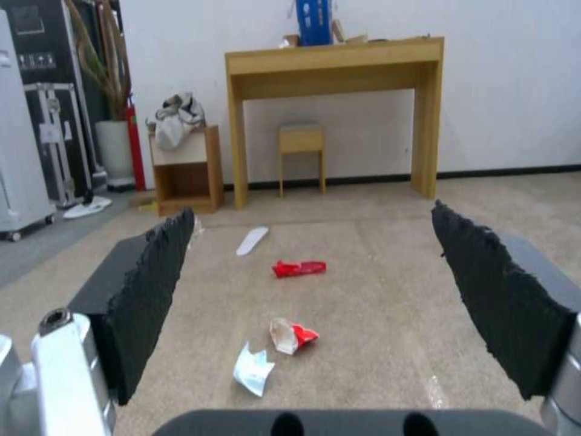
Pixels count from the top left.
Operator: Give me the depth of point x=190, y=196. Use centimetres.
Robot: 212.6cm
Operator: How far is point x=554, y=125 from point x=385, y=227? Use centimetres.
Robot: 175.9cm
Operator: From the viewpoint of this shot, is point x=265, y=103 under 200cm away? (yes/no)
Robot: No
